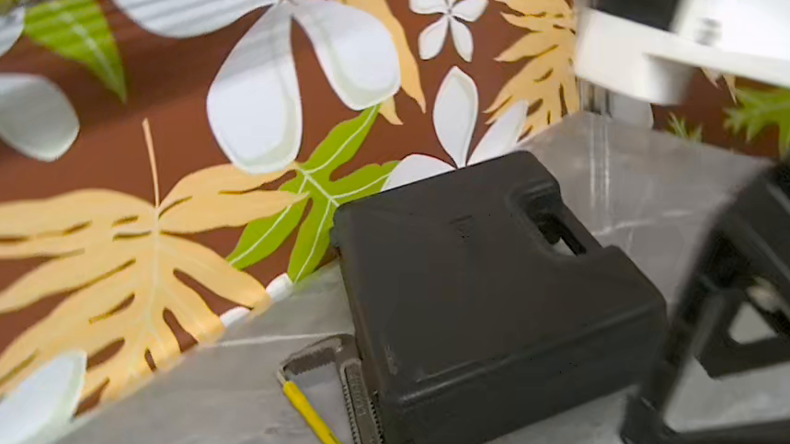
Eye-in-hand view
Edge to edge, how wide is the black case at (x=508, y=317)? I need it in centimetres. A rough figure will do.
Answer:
19cm
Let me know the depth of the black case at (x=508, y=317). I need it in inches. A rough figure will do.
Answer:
15in
